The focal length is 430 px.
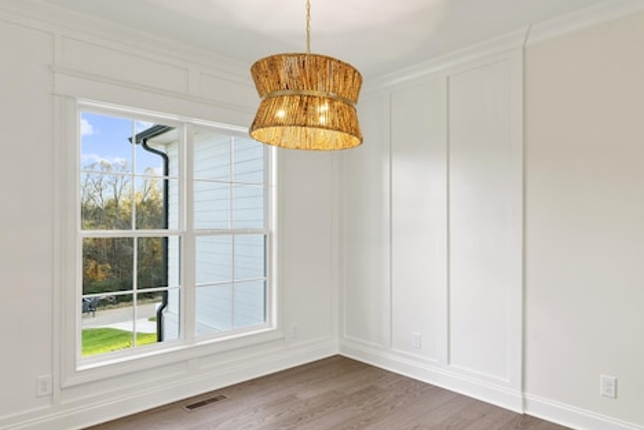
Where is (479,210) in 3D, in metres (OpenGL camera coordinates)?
(1.22, 0.04, -3.18)

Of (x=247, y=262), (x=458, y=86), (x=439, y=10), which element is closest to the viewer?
(x=439, y=10)

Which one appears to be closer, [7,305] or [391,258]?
[7,305]

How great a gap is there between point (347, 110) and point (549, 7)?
1.69 m

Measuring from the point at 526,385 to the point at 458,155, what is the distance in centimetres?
178

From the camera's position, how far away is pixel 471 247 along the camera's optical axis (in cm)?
322

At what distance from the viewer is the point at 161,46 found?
130 inches

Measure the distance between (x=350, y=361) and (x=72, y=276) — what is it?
2446 mm

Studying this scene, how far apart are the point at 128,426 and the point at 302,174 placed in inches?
95.1

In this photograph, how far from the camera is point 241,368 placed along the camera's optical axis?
146 inches

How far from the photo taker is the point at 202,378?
3506mm

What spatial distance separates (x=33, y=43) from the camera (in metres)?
2.88

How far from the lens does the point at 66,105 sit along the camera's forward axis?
2.98m

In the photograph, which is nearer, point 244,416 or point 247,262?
point 244,416

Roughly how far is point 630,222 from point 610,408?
116cm

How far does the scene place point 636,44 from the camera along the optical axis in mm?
2401

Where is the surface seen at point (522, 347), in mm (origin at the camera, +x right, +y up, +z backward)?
(1421, -942, -2881)

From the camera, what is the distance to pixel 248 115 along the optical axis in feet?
12.5

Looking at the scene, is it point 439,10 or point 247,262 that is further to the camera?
point 247,262

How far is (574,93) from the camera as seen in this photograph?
8.77 ft

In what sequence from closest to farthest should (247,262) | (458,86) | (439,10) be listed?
(439,10) < (458,86) < (247,262)

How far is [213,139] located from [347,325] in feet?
7.18

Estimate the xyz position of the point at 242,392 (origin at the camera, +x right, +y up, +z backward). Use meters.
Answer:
(-0.62, -1.41, -3.46)
